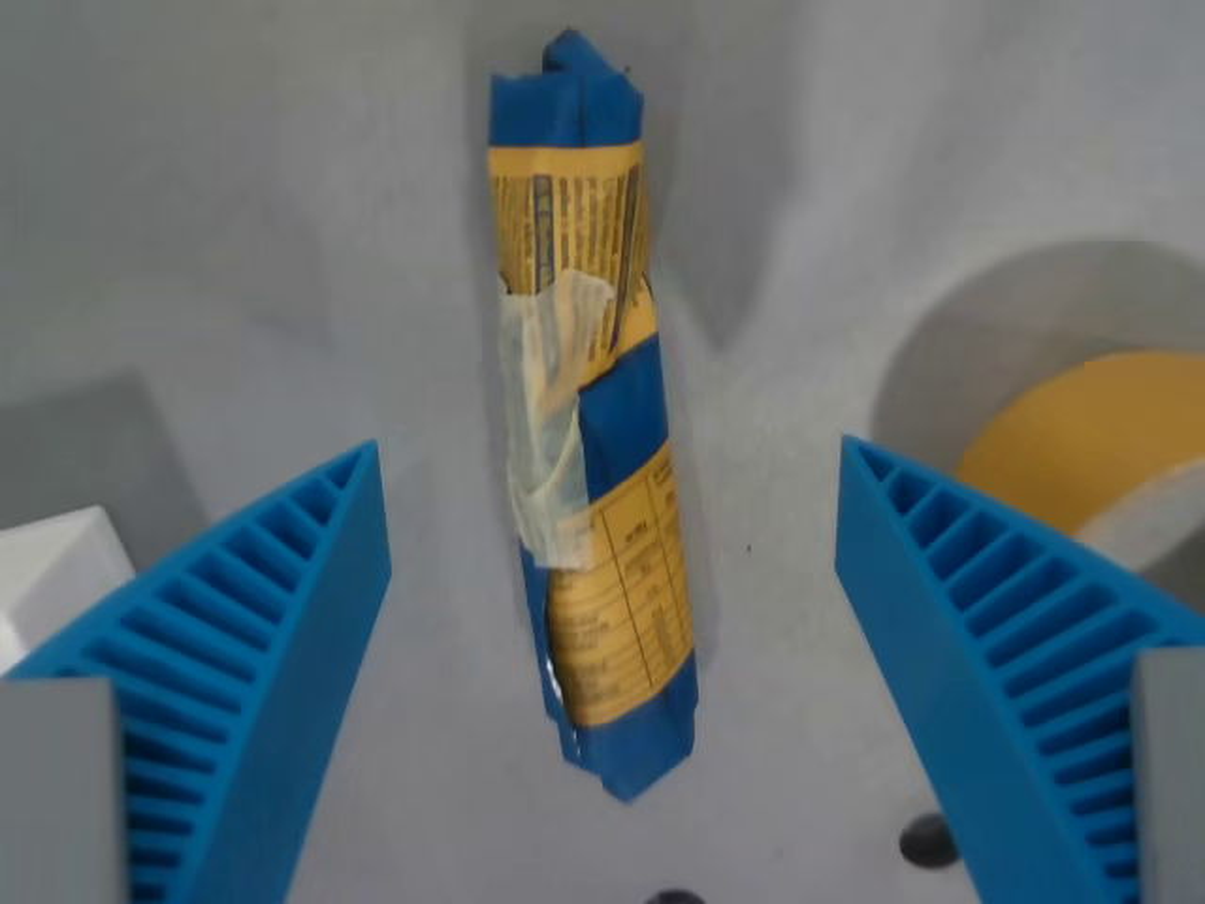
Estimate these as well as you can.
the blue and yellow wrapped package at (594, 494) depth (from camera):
22 cm
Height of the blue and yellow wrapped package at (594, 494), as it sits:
4 cm
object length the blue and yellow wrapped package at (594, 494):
16 cm
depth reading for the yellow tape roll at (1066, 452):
22 cm
